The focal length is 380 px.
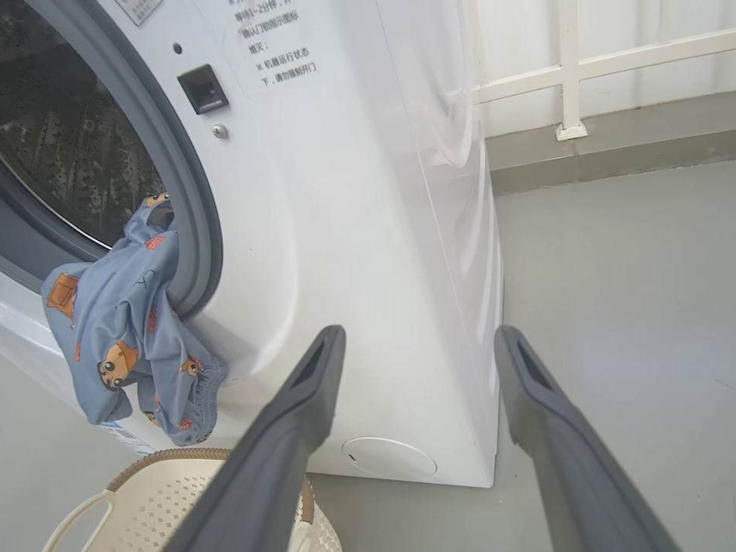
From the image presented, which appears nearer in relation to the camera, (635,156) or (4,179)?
(4,179)

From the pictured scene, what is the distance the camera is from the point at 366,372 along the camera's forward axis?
0.288 meters

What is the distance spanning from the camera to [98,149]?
520 mm

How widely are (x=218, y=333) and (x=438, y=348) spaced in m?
0.204

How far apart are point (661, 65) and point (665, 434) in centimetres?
82.3

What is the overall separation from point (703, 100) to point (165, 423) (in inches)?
45.50

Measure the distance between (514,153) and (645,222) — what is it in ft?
1.045

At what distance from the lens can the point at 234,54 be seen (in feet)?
0.549

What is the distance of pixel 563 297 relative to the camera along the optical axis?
554mm

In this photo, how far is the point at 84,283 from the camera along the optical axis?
0.342m

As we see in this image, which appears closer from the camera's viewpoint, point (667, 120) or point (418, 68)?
point (418, 68)

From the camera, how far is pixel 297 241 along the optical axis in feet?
0.744

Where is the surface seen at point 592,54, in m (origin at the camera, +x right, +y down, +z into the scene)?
(0.474, -0.470, 0.735)

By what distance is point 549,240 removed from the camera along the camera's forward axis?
0.674 m

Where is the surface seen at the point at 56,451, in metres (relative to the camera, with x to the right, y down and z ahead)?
(-0.547, 0.310, 0.693)

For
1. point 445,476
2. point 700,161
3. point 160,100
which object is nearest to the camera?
point 160,100

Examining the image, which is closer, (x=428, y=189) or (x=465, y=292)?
(x=428, y=189)

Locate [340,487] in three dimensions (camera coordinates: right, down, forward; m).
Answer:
(-0.032, 0.253, 0.450)

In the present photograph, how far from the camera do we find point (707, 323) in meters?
0.434

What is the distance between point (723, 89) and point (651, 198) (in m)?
0.382

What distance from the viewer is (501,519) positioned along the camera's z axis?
360 millimetres

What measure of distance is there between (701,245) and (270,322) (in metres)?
0.660

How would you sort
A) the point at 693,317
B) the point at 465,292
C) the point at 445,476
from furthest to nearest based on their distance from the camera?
1. the point at 693,317
2. the point at 445,476
3. the point at 465,292
